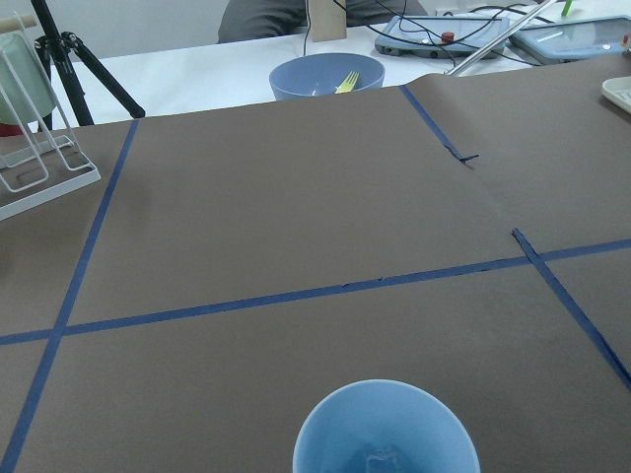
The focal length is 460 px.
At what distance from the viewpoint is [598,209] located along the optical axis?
439mm

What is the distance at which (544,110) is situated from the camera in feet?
1.975

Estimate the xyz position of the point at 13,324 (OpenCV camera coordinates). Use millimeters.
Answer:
(-250, 71, 377)

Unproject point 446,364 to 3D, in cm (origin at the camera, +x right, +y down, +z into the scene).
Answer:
(9.1, 8.7, 32.0)

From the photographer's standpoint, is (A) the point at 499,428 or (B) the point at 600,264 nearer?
(A) the point at 499,428

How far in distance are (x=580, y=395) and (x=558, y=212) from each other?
0.664 feet

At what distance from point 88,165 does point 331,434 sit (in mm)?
474

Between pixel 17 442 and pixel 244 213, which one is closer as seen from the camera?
pixel 17 442

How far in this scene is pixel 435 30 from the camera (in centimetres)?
111.0

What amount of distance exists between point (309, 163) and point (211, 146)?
140 mm

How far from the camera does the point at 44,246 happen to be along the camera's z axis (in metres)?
0.456

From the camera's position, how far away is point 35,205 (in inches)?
20.14

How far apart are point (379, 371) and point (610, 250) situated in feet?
0.779

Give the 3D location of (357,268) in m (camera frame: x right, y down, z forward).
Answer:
(0.036, 0.026, 0.401)

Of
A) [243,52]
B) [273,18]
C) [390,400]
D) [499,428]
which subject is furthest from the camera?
[273,18]

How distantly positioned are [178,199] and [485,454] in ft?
1.257

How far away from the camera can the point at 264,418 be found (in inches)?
11.76

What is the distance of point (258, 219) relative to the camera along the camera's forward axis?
46.5cm

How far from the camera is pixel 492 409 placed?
0.292m

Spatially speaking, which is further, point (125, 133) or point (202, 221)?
point (125, 133)

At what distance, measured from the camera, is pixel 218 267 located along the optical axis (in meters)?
0.413

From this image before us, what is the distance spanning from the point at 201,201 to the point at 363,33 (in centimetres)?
94.1

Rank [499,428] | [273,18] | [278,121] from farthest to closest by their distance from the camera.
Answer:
[273,18], [278,121], [499,428]
